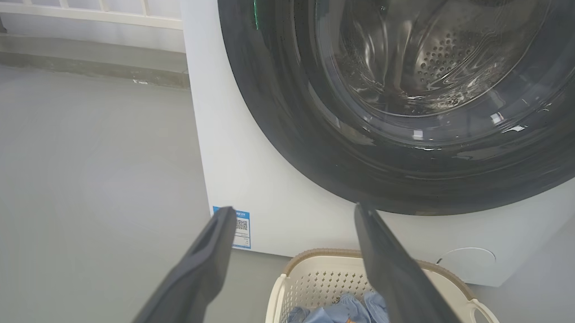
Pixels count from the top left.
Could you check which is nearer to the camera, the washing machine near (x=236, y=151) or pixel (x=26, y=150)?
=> The washing machine near (x=236, y=151), I think.
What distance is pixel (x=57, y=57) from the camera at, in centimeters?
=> Close to 124.2 centimeters.
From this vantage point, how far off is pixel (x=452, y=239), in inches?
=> Roughly 18.2 inches.
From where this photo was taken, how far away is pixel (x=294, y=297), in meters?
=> Roughly 0.435 meters.
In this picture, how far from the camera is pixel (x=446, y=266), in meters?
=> I'd say 0.506 meters.
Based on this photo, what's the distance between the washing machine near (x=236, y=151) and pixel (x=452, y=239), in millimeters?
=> Close to 397 millimeters.
